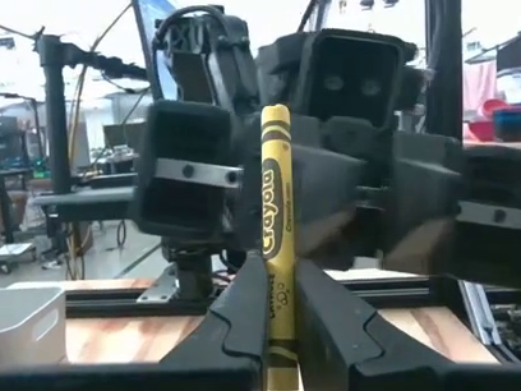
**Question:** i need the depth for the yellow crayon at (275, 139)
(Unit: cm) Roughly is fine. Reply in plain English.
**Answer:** The yellow crayon at (275, 139) sits 12 centimetres from the camera.

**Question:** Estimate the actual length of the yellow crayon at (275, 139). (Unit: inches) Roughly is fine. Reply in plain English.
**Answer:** The estimate for the length of the yellow crayon at (275, 139) is 3 inches.

